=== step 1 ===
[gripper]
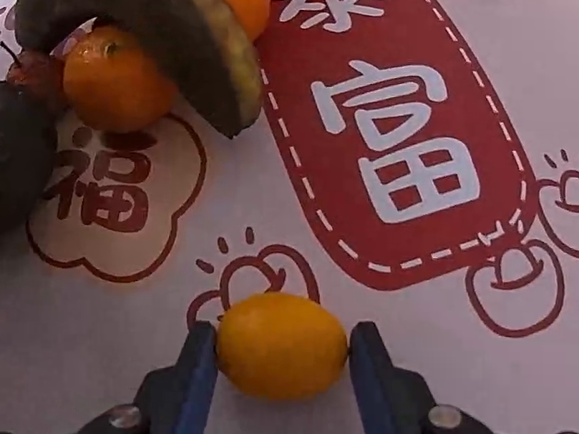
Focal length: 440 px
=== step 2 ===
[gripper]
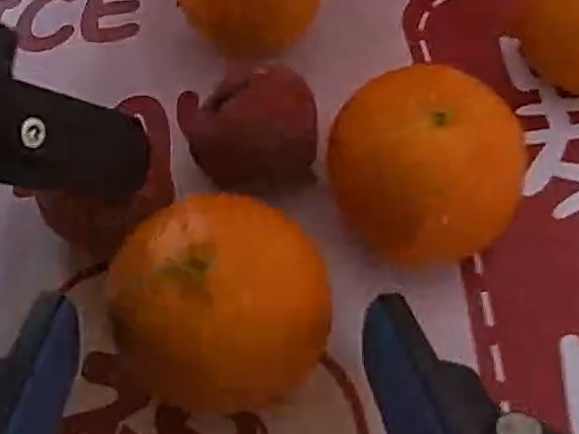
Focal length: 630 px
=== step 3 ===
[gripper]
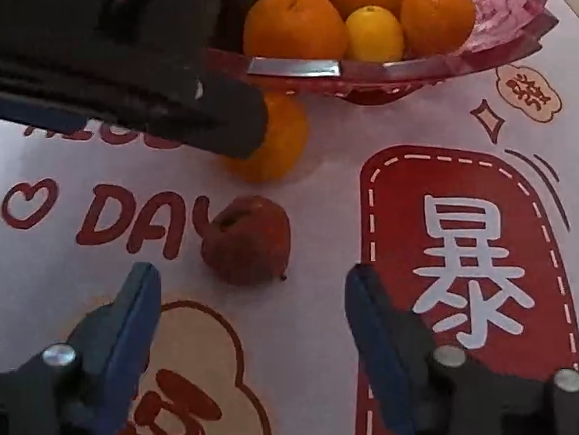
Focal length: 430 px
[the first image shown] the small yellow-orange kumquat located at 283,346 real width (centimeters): 3.5
